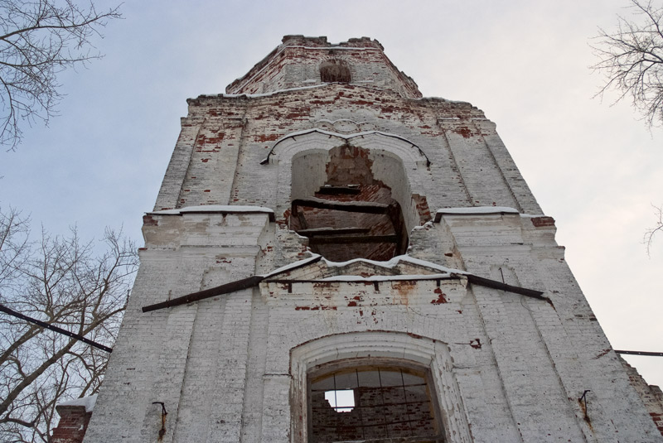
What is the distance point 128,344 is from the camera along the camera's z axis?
500 centimetres

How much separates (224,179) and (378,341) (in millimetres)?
3586

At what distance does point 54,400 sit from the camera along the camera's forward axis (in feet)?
30.0

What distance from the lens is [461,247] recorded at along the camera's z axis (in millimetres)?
6176

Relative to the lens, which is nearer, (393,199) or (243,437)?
(243,437)

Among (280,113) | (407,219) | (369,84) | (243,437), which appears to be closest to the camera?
(243,437)

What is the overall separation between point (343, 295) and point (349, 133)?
3.86 metres

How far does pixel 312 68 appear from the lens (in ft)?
38.6

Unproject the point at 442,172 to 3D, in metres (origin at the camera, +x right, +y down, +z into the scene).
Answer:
(1.73, -0.76, 7.84)

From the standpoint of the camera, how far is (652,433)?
438 cm

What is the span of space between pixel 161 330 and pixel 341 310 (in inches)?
73.7

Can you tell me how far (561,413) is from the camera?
14.8 ft

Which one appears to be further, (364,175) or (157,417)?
(364,175)

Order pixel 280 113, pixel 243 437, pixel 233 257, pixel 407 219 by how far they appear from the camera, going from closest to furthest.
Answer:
pixel 243 437, pixel 233 257, pixel 407 219, pixel 280 113

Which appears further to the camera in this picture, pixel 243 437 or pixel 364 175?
pixel 364 175

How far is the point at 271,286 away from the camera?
5453 mm

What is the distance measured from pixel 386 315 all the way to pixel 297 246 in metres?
1.52

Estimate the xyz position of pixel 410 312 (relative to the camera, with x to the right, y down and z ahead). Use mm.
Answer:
(845, 973, 5379)

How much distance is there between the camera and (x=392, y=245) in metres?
8.94

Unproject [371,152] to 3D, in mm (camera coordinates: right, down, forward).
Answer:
(661, -1131, 8281)

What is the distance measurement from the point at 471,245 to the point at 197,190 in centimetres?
384

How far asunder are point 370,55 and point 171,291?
8.95 m

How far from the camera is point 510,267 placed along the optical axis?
5965 millimetres
